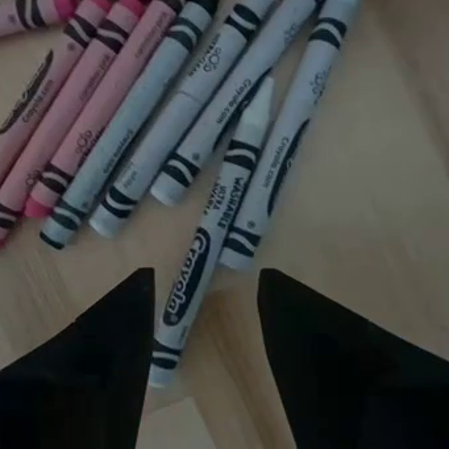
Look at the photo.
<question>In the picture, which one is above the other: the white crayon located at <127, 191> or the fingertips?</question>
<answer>The white crayon located at <127, 191></answer>
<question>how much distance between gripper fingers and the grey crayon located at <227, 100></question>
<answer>52 mm</answer>
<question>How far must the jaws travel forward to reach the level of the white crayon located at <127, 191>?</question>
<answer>20 mm</answer>
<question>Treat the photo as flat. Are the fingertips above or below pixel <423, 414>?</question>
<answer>Above</answer>
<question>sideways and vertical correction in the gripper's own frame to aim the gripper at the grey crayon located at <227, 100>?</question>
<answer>Right: 5 mm, then up: 45 mm</answer>
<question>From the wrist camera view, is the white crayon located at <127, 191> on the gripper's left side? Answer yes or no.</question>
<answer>Yes</answer>
